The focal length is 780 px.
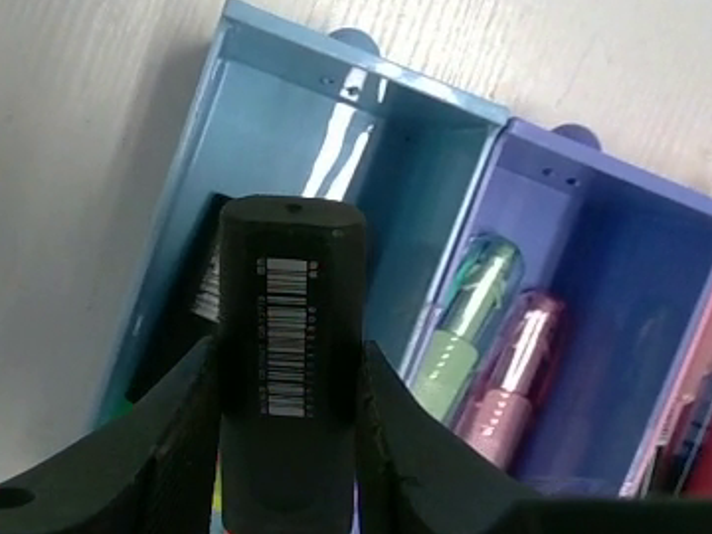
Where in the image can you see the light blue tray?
[353,84]

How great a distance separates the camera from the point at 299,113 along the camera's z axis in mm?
254

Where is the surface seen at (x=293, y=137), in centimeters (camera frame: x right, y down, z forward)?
(-2.1, -4.3, 25.5)

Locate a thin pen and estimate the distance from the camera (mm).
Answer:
(703, 390), 294 mm

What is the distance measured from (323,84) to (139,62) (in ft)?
0.205

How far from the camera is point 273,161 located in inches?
10.04

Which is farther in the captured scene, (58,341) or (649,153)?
(649,153)

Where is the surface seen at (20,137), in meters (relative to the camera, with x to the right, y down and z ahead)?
(-0.107, -0.041, 0.242)

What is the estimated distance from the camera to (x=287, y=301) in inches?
5.12

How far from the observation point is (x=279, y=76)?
0.244 m

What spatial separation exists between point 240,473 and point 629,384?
0.453 ft

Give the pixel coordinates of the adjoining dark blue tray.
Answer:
(620, 192)

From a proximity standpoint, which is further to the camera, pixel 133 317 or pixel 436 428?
pixel 133 317

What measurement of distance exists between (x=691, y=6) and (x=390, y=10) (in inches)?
4.29

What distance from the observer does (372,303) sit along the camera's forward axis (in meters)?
0.243

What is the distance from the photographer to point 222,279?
0.132 metres

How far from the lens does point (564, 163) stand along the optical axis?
20.9 cm

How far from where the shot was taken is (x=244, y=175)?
0.254m

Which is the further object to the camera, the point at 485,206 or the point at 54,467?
the point at 485,206

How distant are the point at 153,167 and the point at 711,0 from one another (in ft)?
0.667
